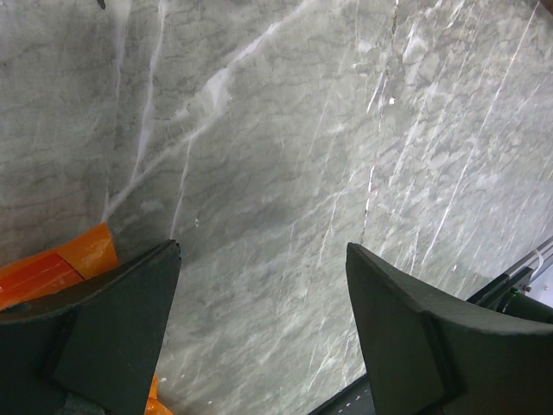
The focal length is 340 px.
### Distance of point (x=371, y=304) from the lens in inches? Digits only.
4.4

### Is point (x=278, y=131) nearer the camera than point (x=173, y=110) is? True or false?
false

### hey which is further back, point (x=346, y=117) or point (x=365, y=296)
point (x=346, y=117)

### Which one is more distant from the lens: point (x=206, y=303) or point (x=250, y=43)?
point (x=206, y=303)

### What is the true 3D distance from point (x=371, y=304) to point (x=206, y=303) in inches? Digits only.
3.8

